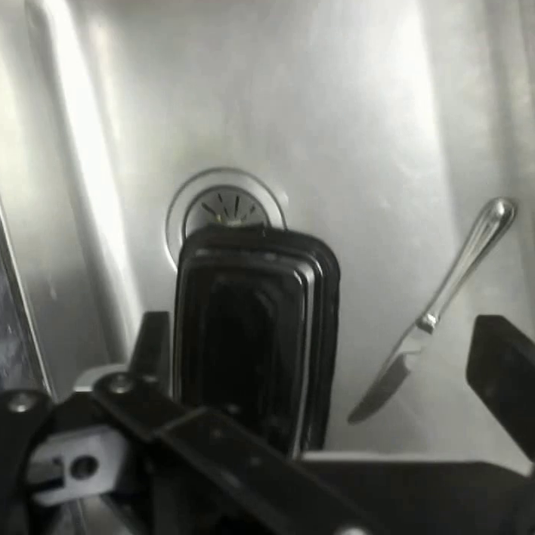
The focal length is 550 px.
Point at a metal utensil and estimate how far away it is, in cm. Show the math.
Location: (498, 214)
Edge pixels: (359, 421), (508, 199)
Size in the image = sqrt((508 - 359)^2 + (421 - 199)^2) = 267 px
Real size ≈ 22.5 cm
Distance from the camera = focal length * real size / size in the image = 550 * 22.5 / 267 = 46.3 cm
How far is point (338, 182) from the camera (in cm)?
46.5
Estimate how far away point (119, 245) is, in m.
0.544
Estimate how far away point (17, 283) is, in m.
0.473
